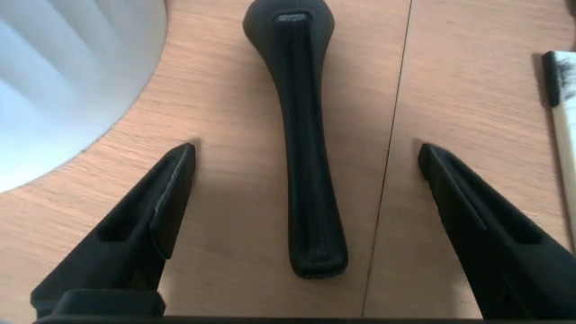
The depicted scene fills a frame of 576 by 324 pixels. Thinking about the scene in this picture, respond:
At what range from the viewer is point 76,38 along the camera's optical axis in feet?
0.378

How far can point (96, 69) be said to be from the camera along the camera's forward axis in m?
0.129

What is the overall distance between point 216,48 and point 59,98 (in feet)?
0.262

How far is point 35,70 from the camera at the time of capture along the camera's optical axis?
0.356ft

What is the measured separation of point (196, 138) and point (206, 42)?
5.9cm

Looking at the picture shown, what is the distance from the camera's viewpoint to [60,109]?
12.6 cm

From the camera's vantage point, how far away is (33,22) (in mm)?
100

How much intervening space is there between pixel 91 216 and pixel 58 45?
7.7 centimetres

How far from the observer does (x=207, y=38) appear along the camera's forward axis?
16.8 cm

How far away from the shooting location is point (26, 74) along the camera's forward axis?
107 millimetres

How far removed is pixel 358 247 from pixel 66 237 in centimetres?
13.9

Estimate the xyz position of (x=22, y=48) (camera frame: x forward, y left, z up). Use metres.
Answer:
(0.101, 0.091, 0.039)

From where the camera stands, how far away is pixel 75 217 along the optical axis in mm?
143

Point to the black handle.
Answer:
[301,135]

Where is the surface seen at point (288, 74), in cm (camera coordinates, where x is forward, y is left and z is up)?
(13.8, -0.1, 4.1)
